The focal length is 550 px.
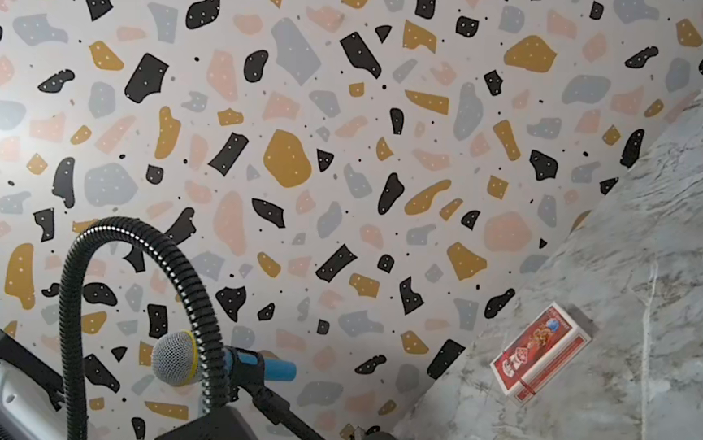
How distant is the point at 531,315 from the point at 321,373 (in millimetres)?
285

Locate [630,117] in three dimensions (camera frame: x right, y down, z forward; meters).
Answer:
(0.355, -0.121, 0.695)

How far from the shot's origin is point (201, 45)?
0.661 metres

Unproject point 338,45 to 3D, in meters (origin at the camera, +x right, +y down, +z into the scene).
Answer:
(-0.015, -0.195, 0.668)

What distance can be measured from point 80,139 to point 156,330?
237 mm

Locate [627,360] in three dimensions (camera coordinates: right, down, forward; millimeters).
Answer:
(223, 107, 434)

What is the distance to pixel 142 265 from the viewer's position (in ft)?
2.258

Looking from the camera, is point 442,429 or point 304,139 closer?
point 442,429

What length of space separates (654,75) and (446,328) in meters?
0.400

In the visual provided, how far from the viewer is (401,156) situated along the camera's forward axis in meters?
0.688

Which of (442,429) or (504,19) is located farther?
(504,19)

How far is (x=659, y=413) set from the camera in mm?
377

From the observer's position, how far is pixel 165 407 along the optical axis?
0.711 metres

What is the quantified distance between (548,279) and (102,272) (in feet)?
1.764

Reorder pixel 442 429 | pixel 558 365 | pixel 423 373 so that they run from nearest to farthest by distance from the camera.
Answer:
1. pixel 558 365
2. pixel 442 429
3. pixel 423 373

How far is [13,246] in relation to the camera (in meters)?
0.672

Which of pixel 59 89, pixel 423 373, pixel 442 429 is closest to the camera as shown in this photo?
pixel 442 429

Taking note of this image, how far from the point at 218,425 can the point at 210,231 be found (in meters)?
0.533

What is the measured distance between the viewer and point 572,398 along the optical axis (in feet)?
1.486

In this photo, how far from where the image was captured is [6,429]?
0.370m

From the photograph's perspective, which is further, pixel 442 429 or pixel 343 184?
pixel 343 184

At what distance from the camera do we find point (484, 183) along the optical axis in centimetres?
69.7

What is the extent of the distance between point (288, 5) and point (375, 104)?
149mm
